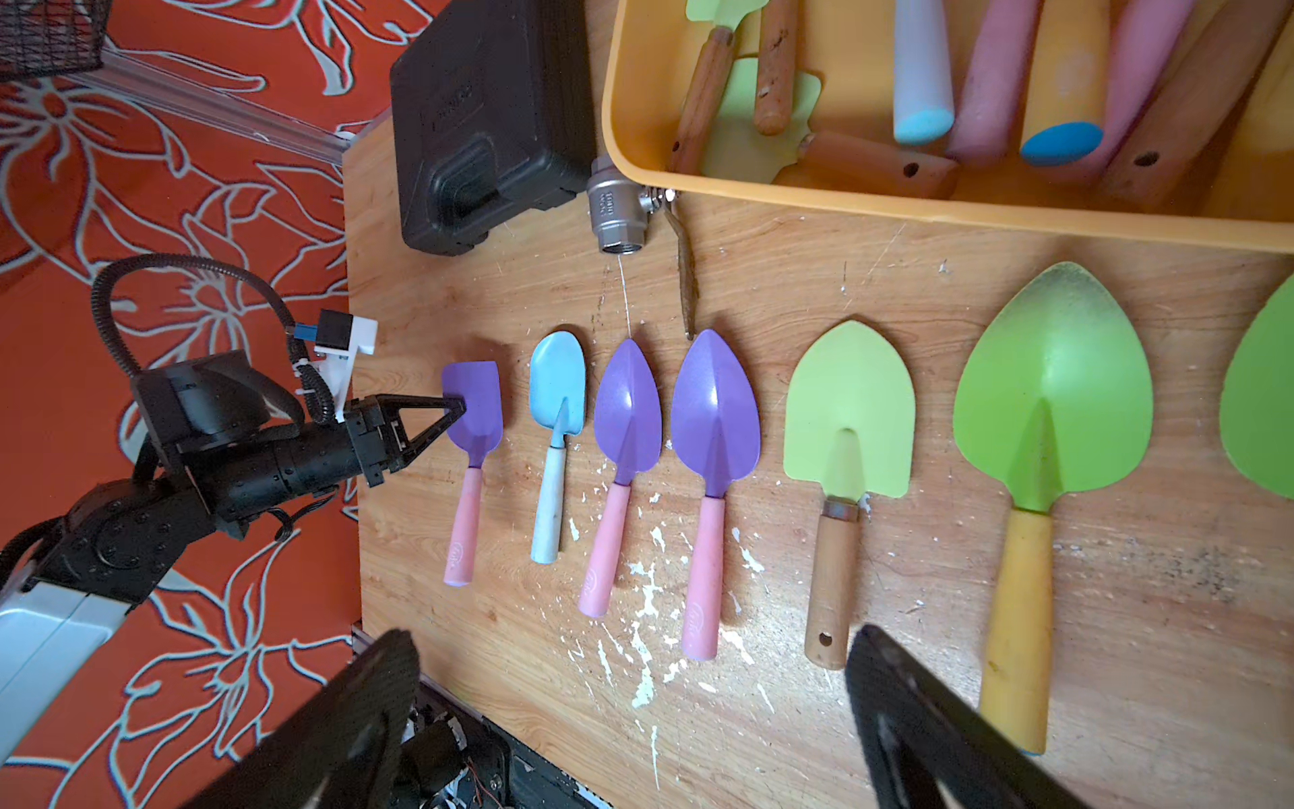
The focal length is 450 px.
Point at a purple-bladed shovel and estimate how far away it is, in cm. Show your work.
Pixel: (627, 416)
Edges: (616, 568), (635, 343)
Span in the image = √((635 − 616)² + (568 − 343)²) = 226 px
Actual span ≈ 17.5 cm
Depth = focal length × actual span ÷ span in the image = 450 × 17.5 ÷ 226 = 34.8 cm
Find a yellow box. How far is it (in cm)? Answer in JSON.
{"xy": [856, 60], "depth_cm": 26.7}
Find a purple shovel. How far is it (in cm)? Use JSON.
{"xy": [469, 380], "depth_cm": 47.6}
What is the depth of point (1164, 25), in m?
0.184
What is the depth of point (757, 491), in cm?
31.9
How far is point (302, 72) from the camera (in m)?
0.578
